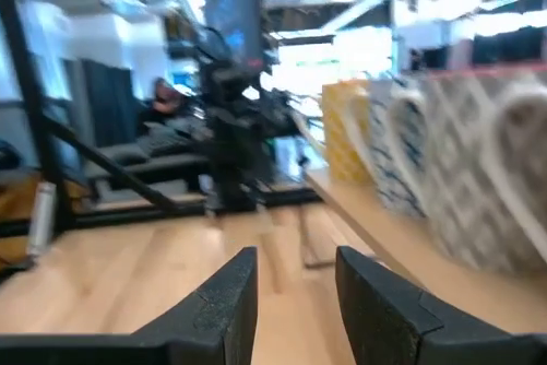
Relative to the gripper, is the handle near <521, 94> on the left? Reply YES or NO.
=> NO.
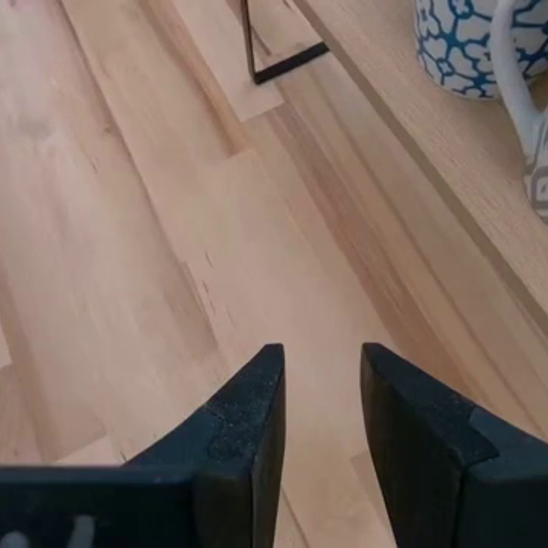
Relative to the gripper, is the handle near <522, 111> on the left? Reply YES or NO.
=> NO.
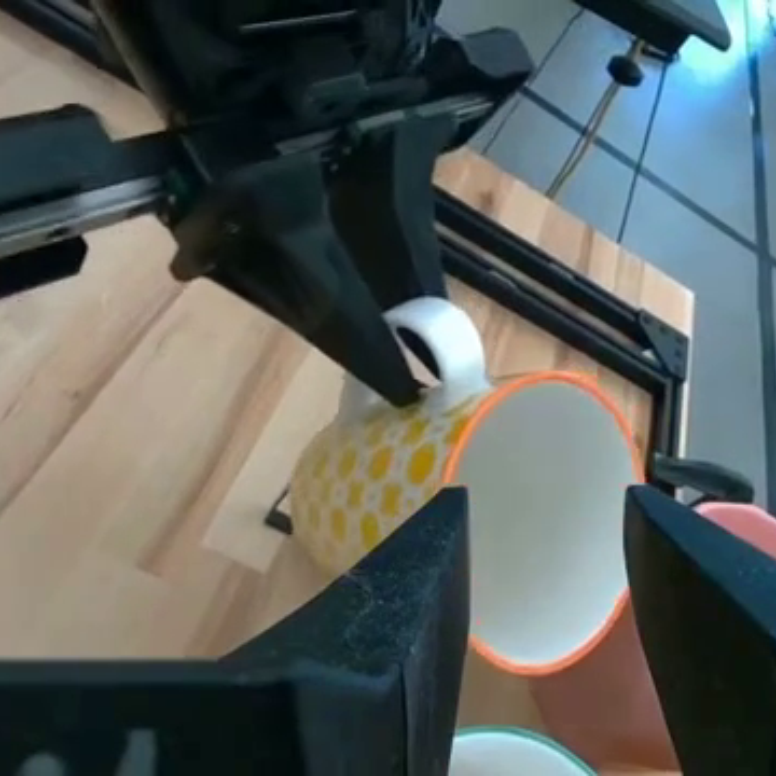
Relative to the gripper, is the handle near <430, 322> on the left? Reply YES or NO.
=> YES.
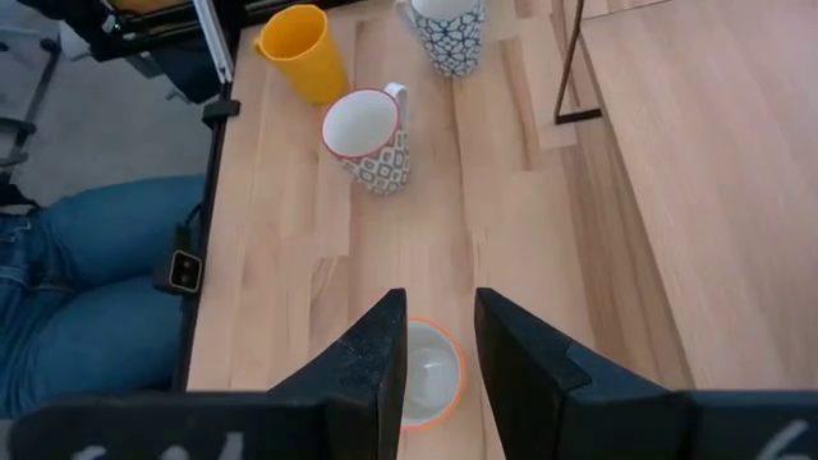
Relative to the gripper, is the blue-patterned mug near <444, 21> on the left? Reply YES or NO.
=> NO.
